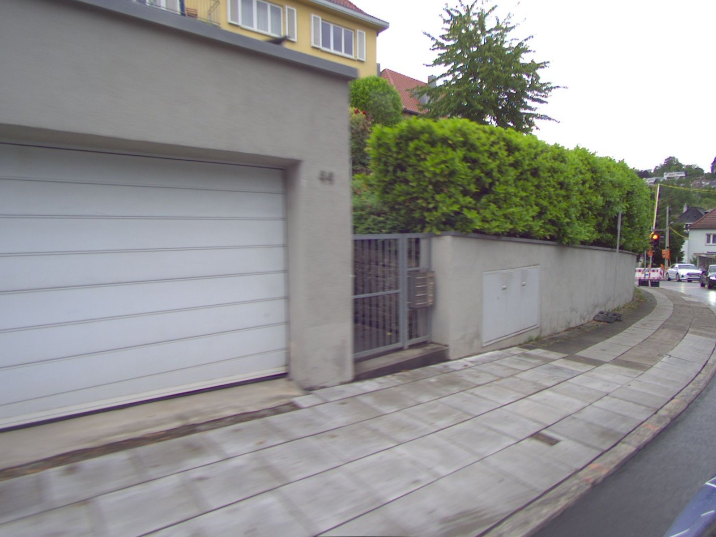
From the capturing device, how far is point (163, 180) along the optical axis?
3.92m

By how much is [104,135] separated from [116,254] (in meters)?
0.94

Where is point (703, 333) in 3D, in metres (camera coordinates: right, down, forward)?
(7.15, 1.29, 9.11)

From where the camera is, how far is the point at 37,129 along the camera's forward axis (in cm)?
308

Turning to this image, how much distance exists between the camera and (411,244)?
22.6 ft

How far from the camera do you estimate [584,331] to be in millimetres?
8685

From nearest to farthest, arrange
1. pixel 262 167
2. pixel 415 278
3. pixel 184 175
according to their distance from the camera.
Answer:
1. pixel 184 175
2. pixel 262 167
3. pixel 415 278

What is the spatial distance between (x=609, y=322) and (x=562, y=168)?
4077mm

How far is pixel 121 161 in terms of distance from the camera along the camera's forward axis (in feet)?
12.1

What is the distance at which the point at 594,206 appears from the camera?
934 centimetres

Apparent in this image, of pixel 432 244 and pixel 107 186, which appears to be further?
pixel 432 244

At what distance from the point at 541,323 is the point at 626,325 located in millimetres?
3176

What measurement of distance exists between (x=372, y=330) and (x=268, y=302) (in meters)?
2.61

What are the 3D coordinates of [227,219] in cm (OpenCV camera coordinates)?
(-126, -46, 430)

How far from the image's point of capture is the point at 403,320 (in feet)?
19.1

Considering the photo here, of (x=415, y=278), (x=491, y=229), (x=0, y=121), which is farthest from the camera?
(x=491, y=229)

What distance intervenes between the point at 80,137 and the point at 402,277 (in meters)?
3.74

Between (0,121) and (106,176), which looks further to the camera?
(106,176)

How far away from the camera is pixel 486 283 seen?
256 inches

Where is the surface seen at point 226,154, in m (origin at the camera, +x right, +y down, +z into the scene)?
(-1.20, -1.00, 4.05)

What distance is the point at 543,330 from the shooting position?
8.01m

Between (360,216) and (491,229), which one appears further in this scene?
(360,216)

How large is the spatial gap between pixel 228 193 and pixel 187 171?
0.42 metres
